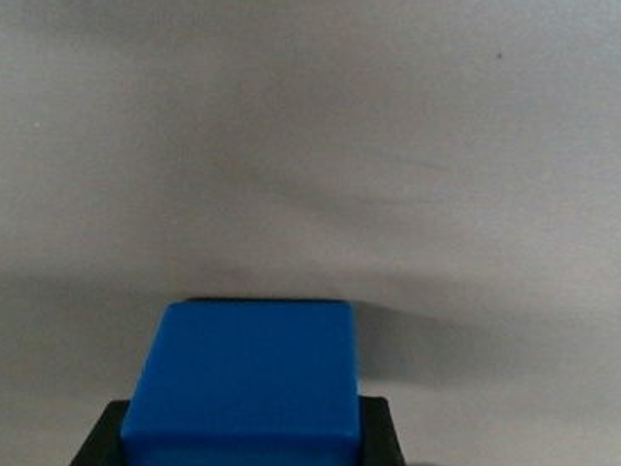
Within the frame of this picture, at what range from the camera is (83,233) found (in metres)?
0.171

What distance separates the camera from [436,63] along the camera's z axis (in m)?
0.145

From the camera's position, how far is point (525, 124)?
0.495 feet

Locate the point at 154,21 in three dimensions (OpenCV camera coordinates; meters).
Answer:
(-0.035, -0.048, 0.144)

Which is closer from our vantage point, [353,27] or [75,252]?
[353,27]

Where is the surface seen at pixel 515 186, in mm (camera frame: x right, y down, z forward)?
(49, -11, 158)

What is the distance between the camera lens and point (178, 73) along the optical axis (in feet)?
0.491

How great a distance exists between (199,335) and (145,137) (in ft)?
0.165

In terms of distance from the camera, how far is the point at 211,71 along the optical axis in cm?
14.9

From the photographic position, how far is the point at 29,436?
0.677 feet

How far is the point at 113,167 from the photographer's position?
162 mm

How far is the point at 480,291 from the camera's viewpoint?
0.565ft

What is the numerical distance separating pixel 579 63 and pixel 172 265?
111mm

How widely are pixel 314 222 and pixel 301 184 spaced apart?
1.1 cm

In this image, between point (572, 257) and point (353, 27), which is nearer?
point (353, 27)

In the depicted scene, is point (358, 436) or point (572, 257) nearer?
point (358, 436)

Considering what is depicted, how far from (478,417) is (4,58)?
159 mm

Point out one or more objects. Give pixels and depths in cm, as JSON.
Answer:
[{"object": "blue block", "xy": [242, 390], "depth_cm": 14.6}]
